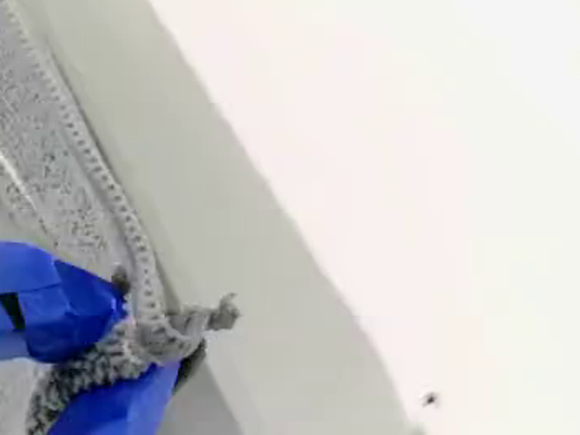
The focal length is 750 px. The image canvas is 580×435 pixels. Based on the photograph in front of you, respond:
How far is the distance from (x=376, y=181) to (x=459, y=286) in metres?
0.028

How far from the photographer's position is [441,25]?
15.7cm

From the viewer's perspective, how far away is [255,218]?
0.582ft

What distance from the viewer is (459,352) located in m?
0.156

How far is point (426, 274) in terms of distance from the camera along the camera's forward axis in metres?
0.159

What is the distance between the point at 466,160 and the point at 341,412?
0.062 metres

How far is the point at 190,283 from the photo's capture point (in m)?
0.186

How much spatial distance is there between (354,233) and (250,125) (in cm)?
3.6

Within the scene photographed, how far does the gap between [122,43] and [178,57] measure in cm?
1.9

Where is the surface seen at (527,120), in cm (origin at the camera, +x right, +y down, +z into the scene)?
(4.5, -1.8, 15.0)

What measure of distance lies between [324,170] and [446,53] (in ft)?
0.113

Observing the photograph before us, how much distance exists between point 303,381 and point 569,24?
9.2 centimetres

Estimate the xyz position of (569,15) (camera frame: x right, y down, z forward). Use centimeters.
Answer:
(5.1, -3.7, 14.6)

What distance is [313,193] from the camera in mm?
170

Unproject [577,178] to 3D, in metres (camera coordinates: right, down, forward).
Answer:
(0.053, -0.007, 0.146)

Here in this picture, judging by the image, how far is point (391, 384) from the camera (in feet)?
0.537

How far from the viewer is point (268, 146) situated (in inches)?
6.89

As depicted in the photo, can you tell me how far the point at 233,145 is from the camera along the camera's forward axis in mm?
179
